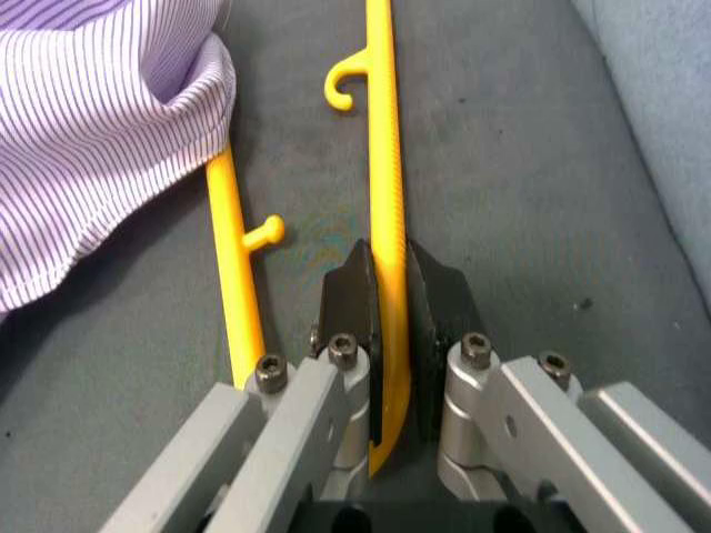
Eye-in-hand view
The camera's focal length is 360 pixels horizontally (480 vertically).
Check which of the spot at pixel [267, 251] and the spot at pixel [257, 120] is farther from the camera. The spot at pixel [257, 120]
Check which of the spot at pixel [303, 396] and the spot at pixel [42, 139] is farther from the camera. The spot at pixel [42, 139]
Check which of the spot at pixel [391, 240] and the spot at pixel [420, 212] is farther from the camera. The spot at pixel [420, 212]
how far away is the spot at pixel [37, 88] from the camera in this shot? About 14.0 cm
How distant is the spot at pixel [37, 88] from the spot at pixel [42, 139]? About 1.5 cm
